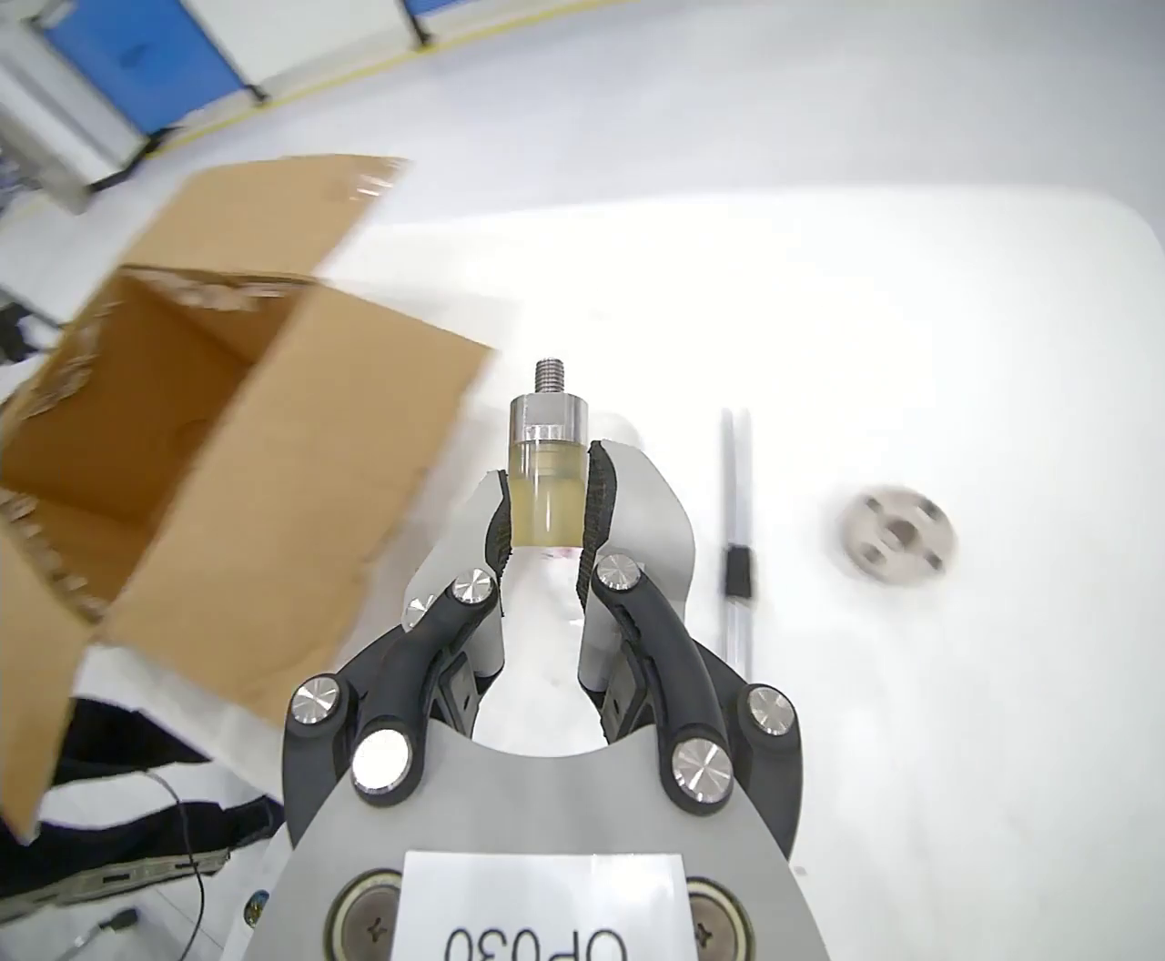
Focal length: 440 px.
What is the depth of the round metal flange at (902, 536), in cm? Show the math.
Physical size ≈ 6.2 cm
Edge pixels: (842, 536), (955, 536)
Apparent size = 955 - 842 = 113 px
Distance = focal length * physical size / apparent size = 440 * 6.2 / 113 = 24.1 cm
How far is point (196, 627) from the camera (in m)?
0.220
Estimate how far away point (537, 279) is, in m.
0.440
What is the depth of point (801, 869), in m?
0.216
